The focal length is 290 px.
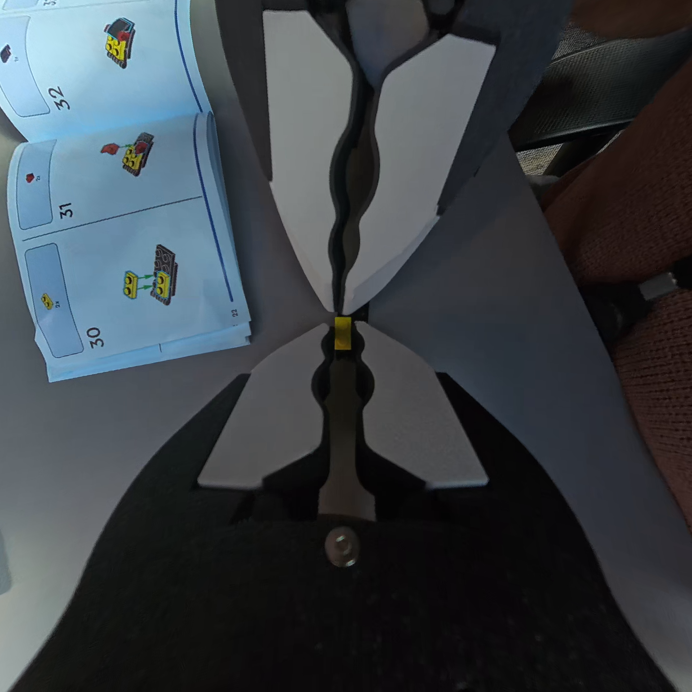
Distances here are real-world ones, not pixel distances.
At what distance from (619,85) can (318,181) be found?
0.40 metres

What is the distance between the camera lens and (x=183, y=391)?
0.15 meters

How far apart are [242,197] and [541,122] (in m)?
0.32

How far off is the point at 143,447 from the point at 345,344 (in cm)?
11.3

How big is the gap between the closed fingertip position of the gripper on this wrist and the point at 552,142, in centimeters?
33.8

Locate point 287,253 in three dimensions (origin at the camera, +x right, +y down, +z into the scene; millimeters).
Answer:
(-32, -51, 159)

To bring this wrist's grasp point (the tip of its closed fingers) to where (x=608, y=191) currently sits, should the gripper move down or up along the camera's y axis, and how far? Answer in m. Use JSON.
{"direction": "up", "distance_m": 0.071}

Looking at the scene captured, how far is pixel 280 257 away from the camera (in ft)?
0.52

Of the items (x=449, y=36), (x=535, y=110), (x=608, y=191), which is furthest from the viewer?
(x=535, y=110)

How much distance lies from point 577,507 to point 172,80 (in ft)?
1.00

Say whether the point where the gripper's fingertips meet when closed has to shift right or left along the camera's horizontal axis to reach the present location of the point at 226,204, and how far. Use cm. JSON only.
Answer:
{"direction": "left", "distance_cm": 6.4}

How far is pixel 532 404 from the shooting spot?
0.497 feet

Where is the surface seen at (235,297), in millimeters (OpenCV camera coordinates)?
(-56, -25, 147)

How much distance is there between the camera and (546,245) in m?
0.16

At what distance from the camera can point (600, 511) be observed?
0.14 meters

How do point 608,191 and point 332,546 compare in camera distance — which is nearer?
point 332,546

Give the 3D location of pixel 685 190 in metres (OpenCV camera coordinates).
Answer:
(0.137, -0.063, 0.117)

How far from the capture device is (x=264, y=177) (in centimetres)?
16.4

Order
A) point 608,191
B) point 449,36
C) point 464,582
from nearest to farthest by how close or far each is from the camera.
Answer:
point 464,582
point 449,36
point 608,191

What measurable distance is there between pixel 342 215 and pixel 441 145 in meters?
0.04

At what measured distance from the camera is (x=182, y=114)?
0.534ft

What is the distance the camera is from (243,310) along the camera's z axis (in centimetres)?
14.7

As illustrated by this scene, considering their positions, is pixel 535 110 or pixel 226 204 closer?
pixel 226 204

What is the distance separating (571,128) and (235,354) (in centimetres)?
38.8

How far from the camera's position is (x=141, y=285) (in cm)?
14.1

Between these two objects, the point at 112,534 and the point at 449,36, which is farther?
the point at 449,36

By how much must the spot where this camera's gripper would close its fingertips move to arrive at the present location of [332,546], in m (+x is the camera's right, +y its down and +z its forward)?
(-0.002, 0.044, -0.093)
